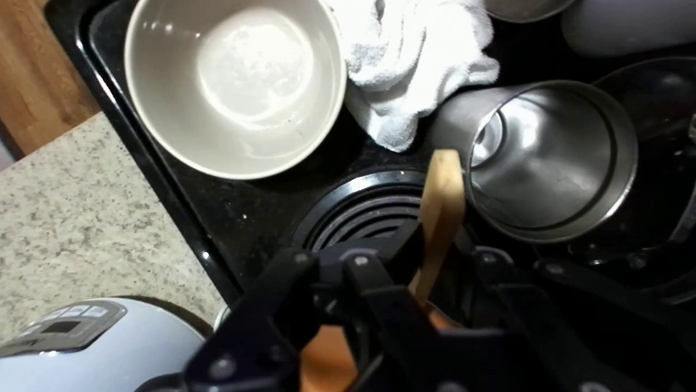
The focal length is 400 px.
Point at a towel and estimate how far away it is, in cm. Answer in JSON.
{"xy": [414, 41], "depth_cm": 27.4}
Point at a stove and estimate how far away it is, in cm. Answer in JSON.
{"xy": [344, 197], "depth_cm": 39.3}
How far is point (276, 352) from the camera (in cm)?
8.8
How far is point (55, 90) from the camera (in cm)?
130.4
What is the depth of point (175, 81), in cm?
32.7
